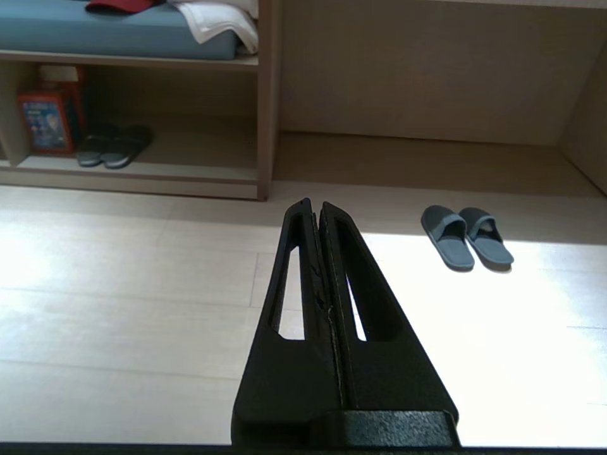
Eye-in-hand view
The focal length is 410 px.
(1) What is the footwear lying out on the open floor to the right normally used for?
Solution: Wearing on the feet indoors
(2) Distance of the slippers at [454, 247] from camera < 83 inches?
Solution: yes
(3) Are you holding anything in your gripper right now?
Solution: No, the gripper's fingers are closed together with nothing between them.
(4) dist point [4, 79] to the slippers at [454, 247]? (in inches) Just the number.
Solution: 56.3
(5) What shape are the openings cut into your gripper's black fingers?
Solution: They are long, narrow openings that taper toward the fingertips.
